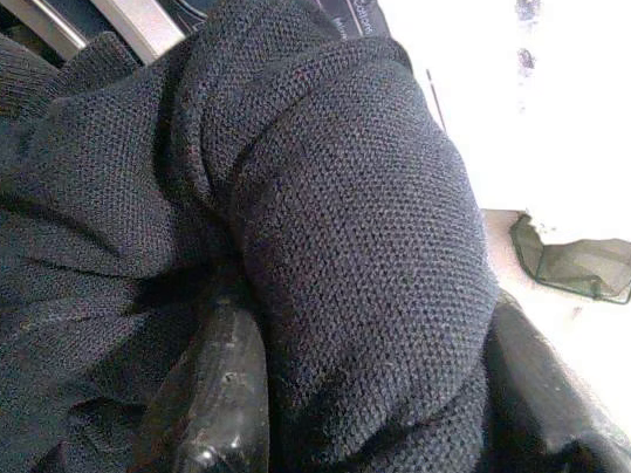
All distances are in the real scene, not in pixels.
Question: Checking: how far is the spot at pixel (405, 424) from the spot at pixel (198, 249)? Answer in a sentence.
Answer: The spot at pixel (405, 424) and the spot at pixel (198, 249) sit about 5.5 cm from each other.

Question: Checking: how far is the spot at pixel (175, 59) from the spot at pixel (378, 97)? Answer in a sentence.
Answer: The spot at pixel (175, 59) and the spot at pixel (378, 97) sit about 4.0 cm from each other.

Question: Checking: how far is the spot at pixel (20, 425) from the spot at pixel (77, 460)? Answer in a sentence.
Answer: The spot at pixel (20, 425) and the spot at pixel (77, 460) sit about 1.6 cm from each other.

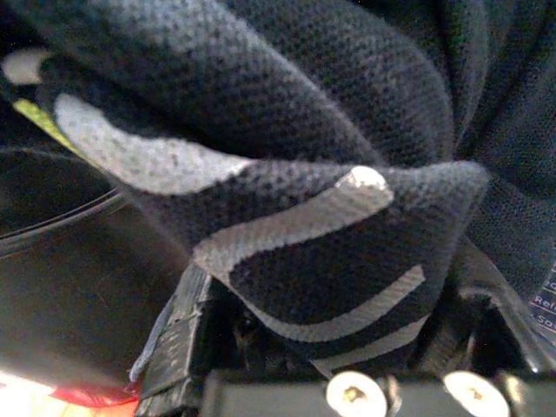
Question: Checking: how far is the spot at pixel (242, 403) from the spot at pixel (455, 275)? Answer in a sentence.
Answer: The spot at pixel (242, 403) and the spot at pixel (455, 275) sit about 4.1 cm from each other.

Question: Checking: how far is the spot at pixel (375, 359) from the spot at pixel (498, 148)? Answer in a sentence.
Answer: The spot at pixel (375, 359) and the spot at pixel (498, 148) sit about 5.7 cm from each other.

Question: Checking: how far is the spot at pixel (340, 149) from the spot at pixel (105, 230)? Answer in a sentence.
Answer: The spot at pixel (340, 149) and the spot at pixel (105, 230) sit about 25.2 cm from each other.

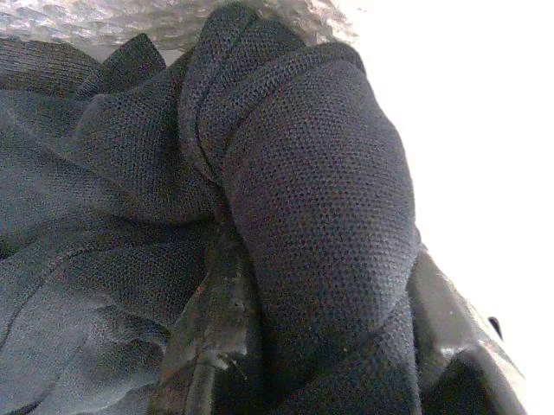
Question: Checking: how far is the spot at pixel (357, 318) from the spot at pixel (184, 197)? Answer in a sentence.
Answer: The spot at pixel (357, 318) and the spot at pixel (184, 197) sit about 5.4 cm from each other.

Question: Checking: how far is the spot at pixel (18, 86) from the spot at pixel (124, 320)? Answer in a sentence.
Answer: The spot at pixel (18, 86) and the spot at pixel (124, 320) sit about 7.8 cm from each other.

Question: Checking: how far is the spot at pixel (412, 379) from the spot at pixel (9, 228)? Answer in a sentence.
Answer: The spot at pixel (412, 379) and the spot at pixel (9, 228) sit about 13.2 cm from each other.

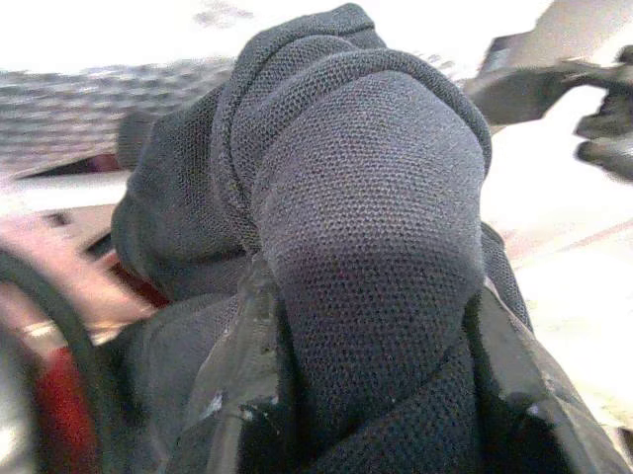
Question: Checking: how far is the spot at pixel (189, 42) from the spot at pixel (55, 147)? Answer in a sentence.
Answer: The spot at pixel (189, 42) and the spot at pixel (55, 147) sit about 8.6 cm from each other.

Question: Checking: how far is the spot at pixel (452, 128) from the spot at pixel (174, 98)? Answer in a sentence.
Answer: The spot at pixel (452, 128) and the spot at pixel (174, 98) sit about 15.3 cm from each other.

Question: Checking: how far is the spot at pixel (195, 174) from the spot at pixel (515, 416)? Answer in a sentence.
Answer: The spot at pixel (195, 174) and the spot at pixel (515, 416) sit about 10.5 cm from each other.

